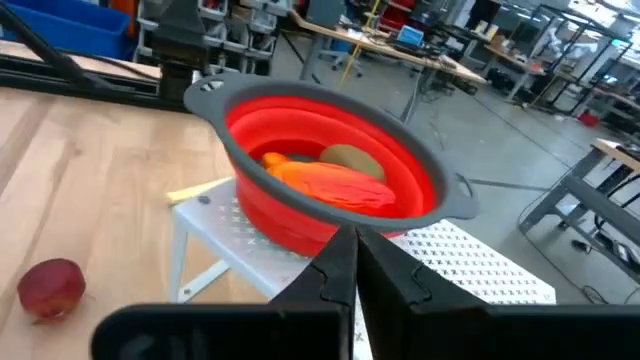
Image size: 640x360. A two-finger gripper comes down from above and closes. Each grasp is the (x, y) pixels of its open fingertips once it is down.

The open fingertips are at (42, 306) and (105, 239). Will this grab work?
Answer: No

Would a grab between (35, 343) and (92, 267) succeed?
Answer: Yes

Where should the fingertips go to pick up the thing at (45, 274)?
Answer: [[3, 315], [99, 283]]

